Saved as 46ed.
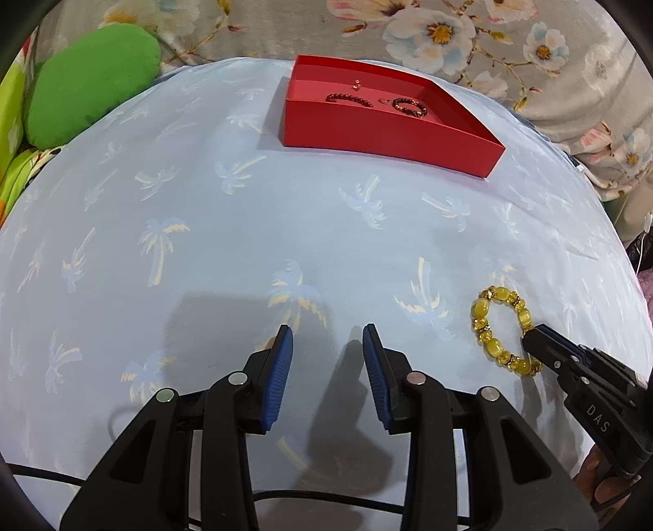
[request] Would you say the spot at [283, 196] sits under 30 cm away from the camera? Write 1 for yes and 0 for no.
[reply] 1
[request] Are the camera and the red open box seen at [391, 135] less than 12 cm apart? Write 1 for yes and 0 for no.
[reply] 0
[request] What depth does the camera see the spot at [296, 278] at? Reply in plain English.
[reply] Looking through the camera, the spot at [296, 278] is about 15 cm away.
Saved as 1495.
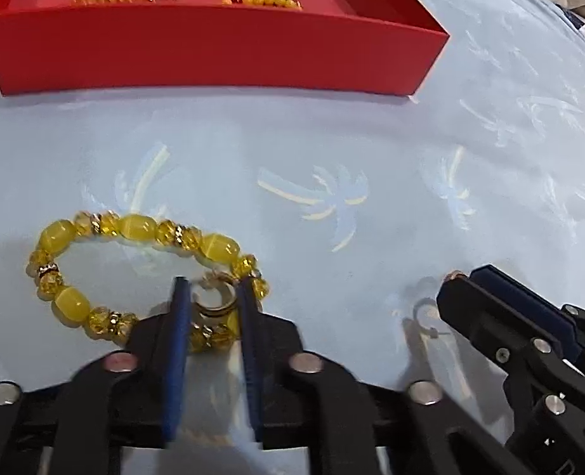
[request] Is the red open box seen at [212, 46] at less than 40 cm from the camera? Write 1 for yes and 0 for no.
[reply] 1
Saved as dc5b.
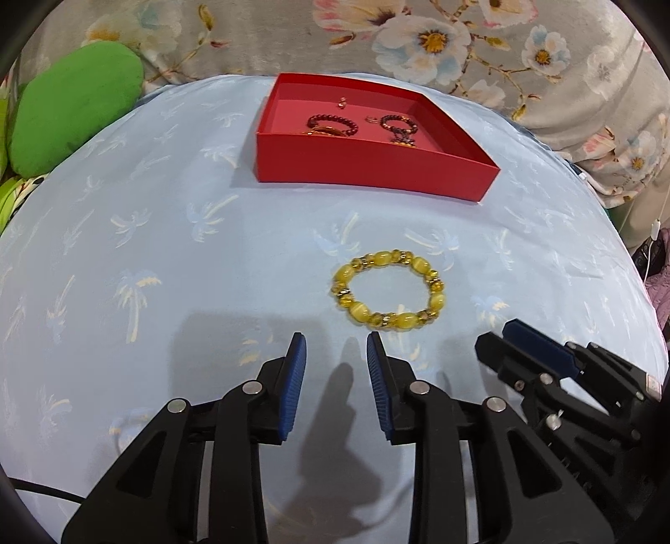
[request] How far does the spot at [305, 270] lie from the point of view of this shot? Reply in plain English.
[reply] Seen from the camera, the spot at [305, 270] lies at a depth of 17 cm.
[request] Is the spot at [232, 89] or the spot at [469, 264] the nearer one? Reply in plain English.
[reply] Of the spot at [232, 89] and the spot at [469, 264], the shallower in depth is the spot at [469, 264].
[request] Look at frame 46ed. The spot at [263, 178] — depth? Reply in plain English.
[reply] The camera sees the spot at [263, 178] at a depth of 19 cm.
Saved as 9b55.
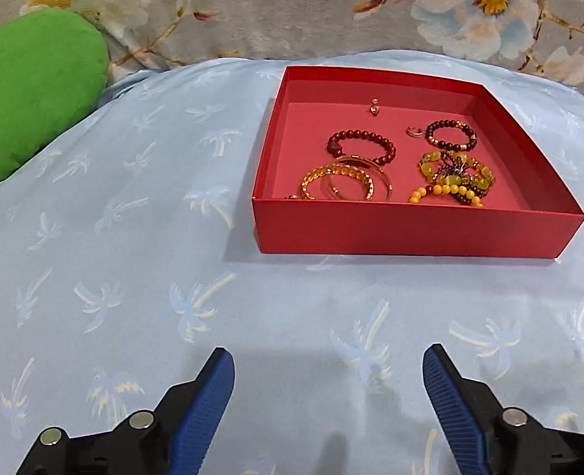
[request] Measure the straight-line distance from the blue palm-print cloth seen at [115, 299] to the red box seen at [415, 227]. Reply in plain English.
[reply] As the crow flies, the blue palm-print cloth seen at [115, 299] to the red box seen at [415, 227] is 21 cm.
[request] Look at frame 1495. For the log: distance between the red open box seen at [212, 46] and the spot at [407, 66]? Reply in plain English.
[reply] As the crow flies, the red open box seen at [212, 46] to the spot at [407, 66] is 11 cm.
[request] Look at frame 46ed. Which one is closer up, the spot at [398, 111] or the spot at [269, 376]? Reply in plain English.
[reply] From the camera's viewpoint, the closer of the spot at [398, 111] and the spot at [269, 376] is the spot at [269, 376].
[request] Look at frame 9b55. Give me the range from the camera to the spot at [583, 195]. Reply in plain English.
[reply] From where the picture was taken, the spot at [583, 195] is about 28 cm away.
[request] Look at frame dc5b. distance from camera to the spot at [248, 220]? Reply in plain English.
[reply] By my estimate, the spot at [248, 220] is 18 cm from the camera.
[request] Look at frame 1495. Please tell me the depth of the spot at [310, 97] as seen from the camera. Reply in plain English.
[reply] Looking through the camera, the spot at [310, 97] is about 20 cm away.
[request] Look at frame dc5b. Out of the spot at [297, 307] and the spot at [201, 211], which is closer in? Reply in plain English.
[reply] Weighing the spot at [297, 307] against the spot at [201, 211] for camera distance, the nearer is the spot at [297, 307].
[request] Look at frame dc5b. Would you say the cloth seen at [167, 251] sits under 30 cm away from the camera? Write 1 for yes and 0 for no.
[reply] 1
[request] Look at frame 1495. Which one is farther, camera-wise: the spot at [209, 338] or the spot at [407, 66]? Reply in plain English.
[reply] In terms of distance to the camera, between the spot at [209, 338] and the spot at [407, 66] the larger belongs to the spot at [407, 66].
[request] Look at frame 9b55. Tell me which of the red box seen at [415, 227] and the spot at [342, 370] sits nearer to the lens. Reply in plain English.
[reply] Of the red box seen at [415, 227] and the spot at [342, 370], the camera is closer to the spot at [342, 370].
